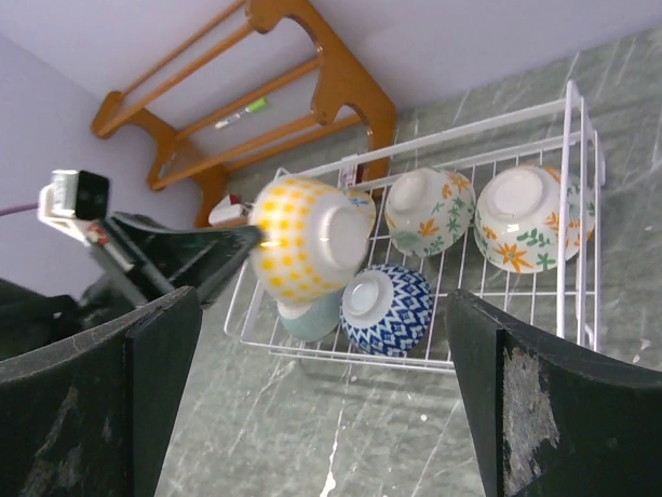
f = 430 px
- Between the blue patterned bowl at pixel <387, 308> and the pale bowl at pixel <310, 316>, what's closest to the camera?
1) the pale bowl
2) the blue patterned bowl
- 2
- Camera distance of the point at <457, 115>?
1) 135.2 cm
2) 63.7 cm
- 2
- Say which is more distant from the camera: the point at <8, 96> or the point at <552, 330>.
1) the point at <8, 96>
2) the point at <552, 330>
- 1
- 20 cm — is the point at <91, 202> closer than that to the camera?
1) Yes
2) No
- 2
- For this image, determine the depth of the point at <510, 446>.
1) 6.6 cm
2) 9.8 cm
- 2
- What depth does the camera see the point at <405, 430> at?
1) 47.8 cm
2) 69.0 cm
- 1
